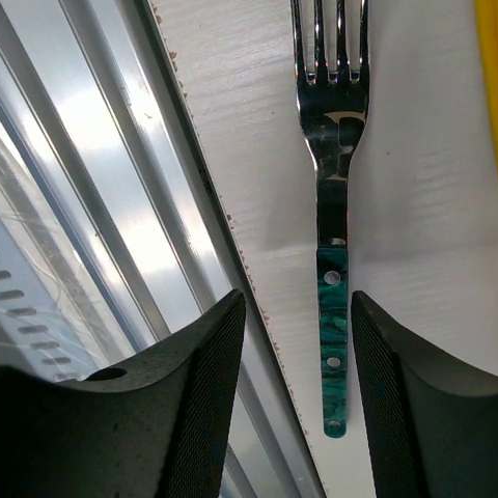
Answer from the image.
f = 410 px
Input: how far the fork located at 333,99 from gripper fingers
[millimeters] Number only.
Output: 70
